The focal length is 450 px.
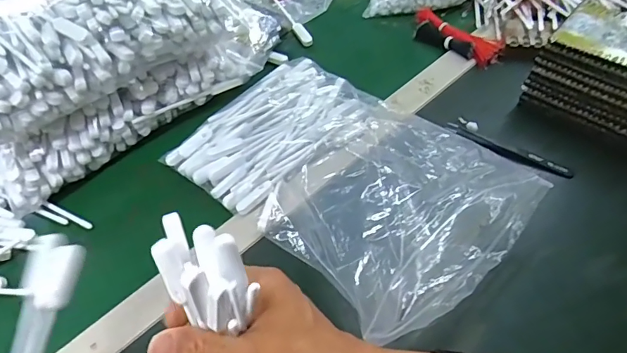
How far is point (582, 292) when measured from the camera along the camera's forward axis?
0.400 m

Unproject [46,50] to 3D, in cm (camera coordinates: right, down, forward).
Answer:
(-25.1, -11.9, 42.1)

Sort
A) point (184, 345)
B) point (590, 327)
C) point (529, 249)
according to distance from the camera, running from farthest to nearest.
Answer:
1. point (529, 249)
2. point (590, 327)
3. point (184, 345)

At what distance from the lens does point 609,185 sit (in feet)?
1.479

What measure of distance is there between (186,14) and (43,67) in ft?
0.466

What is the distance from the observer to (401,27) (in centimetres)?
62.9

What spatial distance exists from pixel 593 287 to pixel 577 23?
0.880 ft

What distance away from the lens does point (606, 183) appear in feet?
1.478

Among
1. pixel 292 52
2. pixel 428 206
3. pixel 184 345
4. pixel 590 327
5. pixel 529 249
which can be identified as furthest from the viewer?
pixel 292 52

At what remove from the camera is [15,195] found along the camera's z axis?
459 millimetres

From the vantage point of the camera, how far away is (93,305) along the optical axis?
51.6 cm

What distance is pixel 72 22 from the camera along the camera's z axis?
0.432m

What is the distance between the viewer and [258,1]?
27.02 inches

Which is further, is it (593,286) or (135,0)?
(135,0)

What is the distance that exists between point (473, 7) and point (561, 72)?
0.695 feet

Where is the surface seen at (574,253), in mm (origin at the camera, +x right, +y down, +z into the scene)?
(240, 71, 418)

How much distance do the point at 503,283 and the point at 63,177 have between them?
45.8 centimetres

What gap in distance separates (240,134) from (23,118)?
0.681 feet

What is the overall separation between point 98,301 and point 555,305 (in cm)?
47.6

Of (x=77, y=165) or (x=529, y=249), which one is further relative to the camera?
(x=77, y=165)

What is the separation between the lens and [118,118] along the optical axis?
19.48 inches

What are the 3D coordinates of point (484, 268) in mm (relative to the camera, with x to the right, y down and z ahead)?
(148, 80, 392)

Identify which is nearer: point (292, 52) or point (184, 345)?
point (184, 345)
